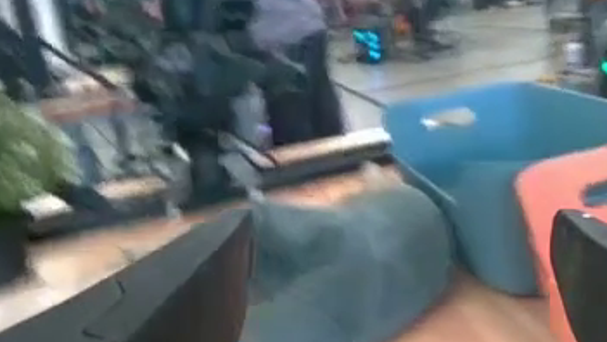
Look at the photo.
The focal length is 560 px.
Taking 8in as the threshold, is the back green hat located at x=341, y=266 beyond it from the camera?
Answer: yes
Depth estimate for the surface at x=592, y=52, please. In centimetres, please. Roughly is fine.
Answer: 352cm
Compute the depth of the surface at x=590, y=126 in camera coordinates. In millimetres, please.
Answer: 526mm
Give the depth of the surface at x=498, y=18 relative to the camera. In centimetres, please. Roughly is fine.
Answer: 485cm
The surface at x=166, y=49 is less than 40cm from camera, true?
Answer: no
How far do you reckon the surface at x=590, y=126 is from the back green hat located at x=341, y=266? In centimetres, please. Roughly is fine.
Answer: 30cm
